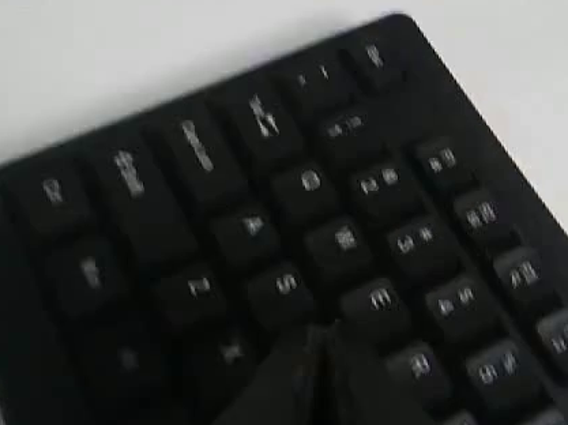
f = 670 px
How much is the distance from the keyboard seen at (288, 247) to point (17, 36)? 11.1 cm.
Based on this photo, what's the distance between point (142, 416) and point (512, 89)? 14.8 cm.
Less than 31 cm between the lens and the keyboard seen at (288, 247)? Yes.
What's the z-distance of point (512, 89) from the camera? 21.3 cm.
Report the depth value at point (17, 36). 21.1 cm.
